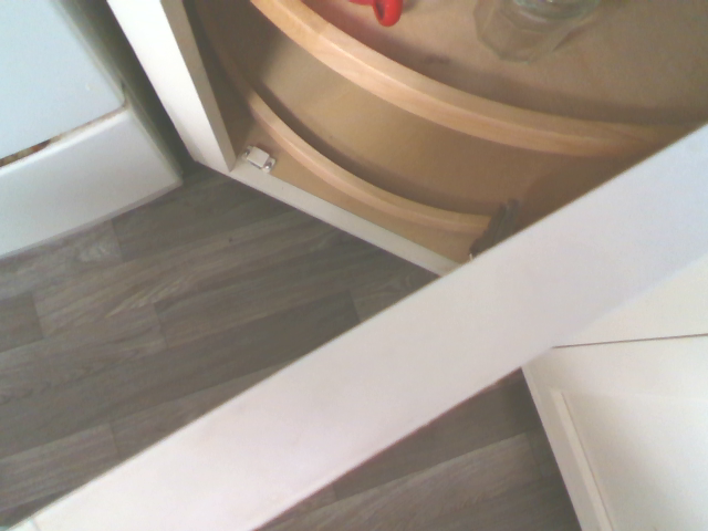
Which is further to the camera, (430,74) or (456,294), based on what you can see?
(430,74)

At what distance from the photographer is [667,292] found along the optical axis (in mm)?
499

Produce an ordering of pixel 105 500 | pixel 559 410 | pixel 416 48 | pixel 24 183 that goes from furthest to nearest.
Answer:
1. pixel 559 410
2. pixel 24 183
3. pixel 416 48
4. pixel 105 500

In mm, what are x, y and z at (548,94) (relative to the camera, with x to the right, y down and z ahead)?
(144, -128, 498)

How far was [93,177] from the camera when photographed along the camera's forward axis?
27.24 inches

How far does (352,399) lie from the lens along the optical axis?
113 millimetres

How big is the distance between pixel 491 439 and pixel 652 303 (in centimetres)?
44.3

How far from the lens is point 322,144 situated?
2.573 feet

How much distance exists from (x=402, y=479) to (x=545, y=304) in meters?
0.830

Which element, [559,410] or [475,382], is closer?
[475,382]

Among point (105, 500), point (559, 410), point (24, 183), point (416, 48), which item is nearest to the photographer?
point (105, 500)

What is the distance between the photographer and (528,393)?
0.922 m

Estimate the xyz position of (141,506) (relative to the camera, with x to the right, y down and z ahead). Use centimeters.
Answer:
(-3.4, 3.8, 10.8)

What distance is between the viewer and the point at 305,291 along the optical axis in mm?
917

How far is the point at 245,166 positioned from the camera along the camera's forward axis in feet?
2.775

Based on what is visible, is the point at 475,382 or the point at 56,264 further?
the point at 56,264

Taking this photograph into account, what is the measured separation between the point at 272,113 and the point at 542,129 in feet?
1.235

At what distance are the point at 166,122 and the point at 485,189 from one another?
38.1cm

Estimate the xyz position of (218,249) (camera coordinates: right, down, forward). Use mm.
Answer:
(-184, -24, 914)

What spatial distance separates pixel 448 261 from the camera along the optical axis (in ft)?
2.932

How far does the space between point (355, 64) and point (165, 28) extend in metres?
0.139

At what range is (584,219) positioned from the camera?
11.9cm

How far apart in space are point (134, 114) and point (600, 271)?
1.885ft
